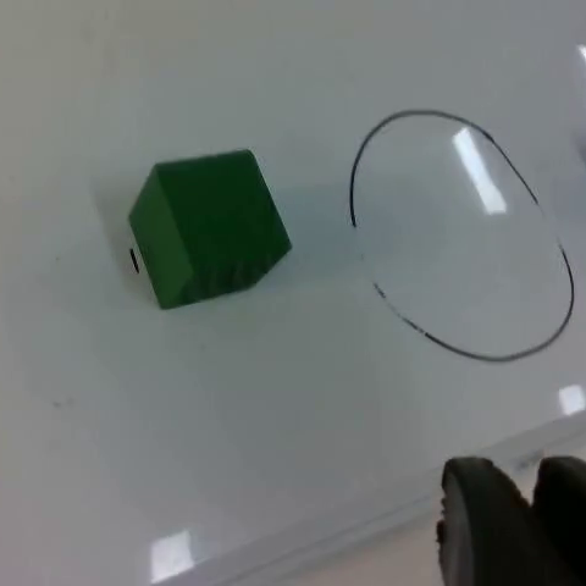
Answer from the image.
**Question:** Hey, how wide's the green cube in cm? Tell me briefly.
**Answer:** To grasp the green cube, the gripper must open about 6.7 centimetres.

